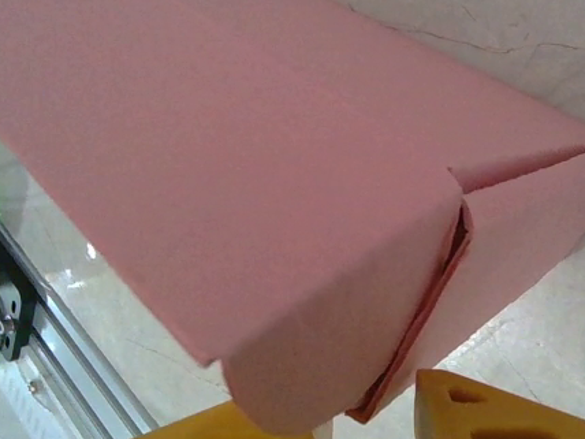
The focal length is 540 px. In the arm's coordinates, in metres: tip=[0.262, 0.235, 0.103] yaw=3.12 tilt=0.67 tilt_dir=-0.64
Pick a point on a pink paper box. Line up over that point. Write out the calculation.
Pink paper box: at (320, 196)
Spot straight below the gripper: (372, 401)
Offset right in the picture ≈ 0.007 m (measured parallel to the ground, though from here the point appears left of the landing spot)
Offset up in the picture ≈ 0.037 m
Picture right, in the arm's axes = (cos(yaw), sin(yaw)) = (cos(3.12), sin(3.12)) = (-1.000, 0.022)
Picture up, in the arm's axes = (-sin(yaw), cos(yaw)) = (-0.022, -1.000)
Move = offset right · picture right + offset up · picture up = 0.007 · (-1.000, 0.022) + 0.037 · (-0.022, -1.000) = (-0.008, -0.037) m
New position = tip + move = (0.262, 0.235) + (-0.008, -0.037) = (0.254, 0.198) m
Length of the move = √((-0.008)² + (-0.037)²) = 0.038 m
Lined up to begin with (within 0.02 m)? 0.038 ≥ 0.02, so no
